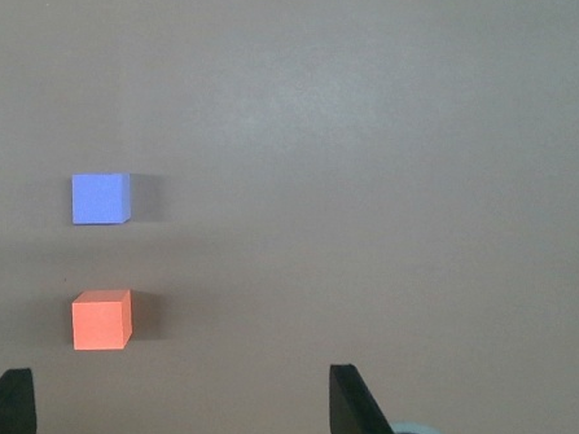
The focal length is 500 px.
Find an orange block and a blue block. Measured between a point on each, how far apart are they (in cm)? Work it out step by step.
Orange block: pixel (101, 312), depth: about 61.7 cm
Blue block: pixel (101, 202), depth: about 60.4 cm
Difference across the image: about 13.6 cm
Depth difference = 61.7 - 60.4 = 1.3 cm
Straight-line distance = sqrt(difference across the image^2 + depth difference^2) = sqrt(13.6^2 + 1.3^2) = 13.7 cm
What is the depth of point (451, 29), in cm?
64.1
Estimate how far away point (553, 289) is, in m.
0.664
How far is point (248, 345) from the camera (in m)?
0.681
